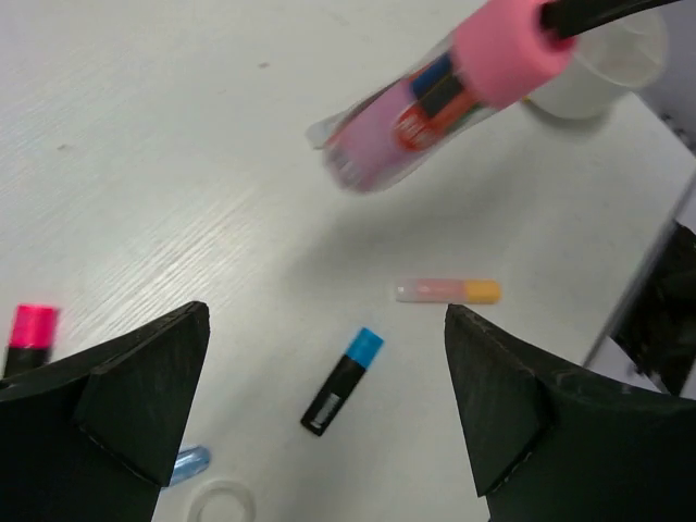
**Question:** need width of the black-and-blue marker seen at (342, 381)
Answer in centimetres. Just the number.
**Answer:** 2.6

**Question:** longest dimension the black-and-blue marker seen at (342, 381)
Answer in centimetres. Just the number.
**Answer:** 10.5

**Question:** What is the distance between the camera and the black-and-blue marker seen at (342, 381), in centimetres? Just the number.
**Answer:** 38.8

**Question:** i need the depth for the pink cap seen at (33, 332)
Answer in centimetres. Just the number.
**Answer:** 32.8

**Question:** how far is the black-and-blue marker seen at (342, 381) from the pink cap seen at (33, 332) in real life
Answer in centimetres. Just the number.
**Answer:** 25.3

